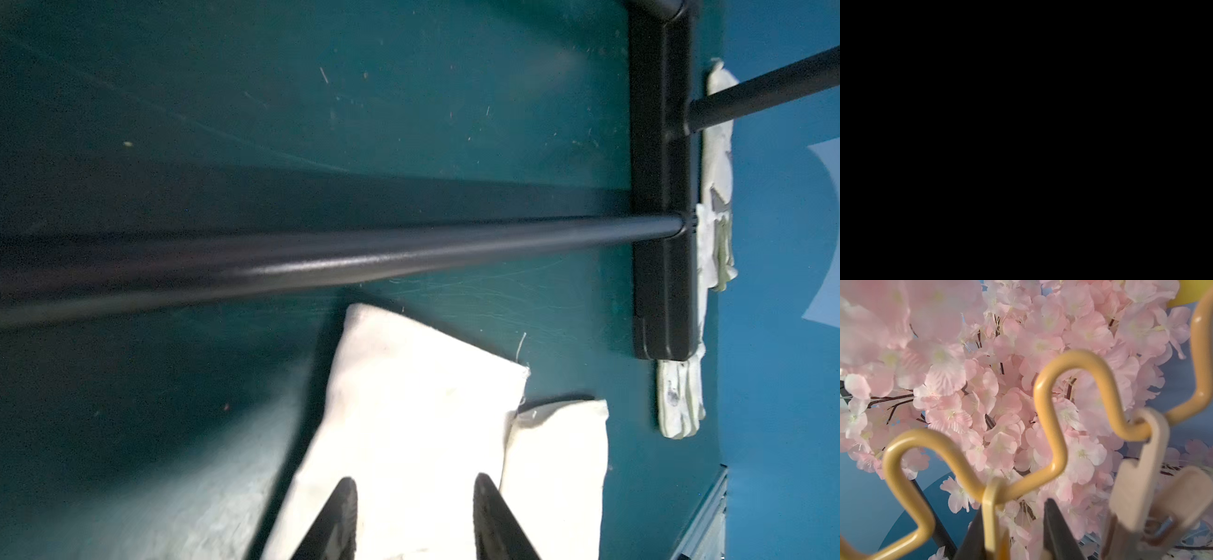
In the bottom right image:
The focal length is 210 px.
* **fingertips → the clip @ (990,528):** 1.9 centimeters
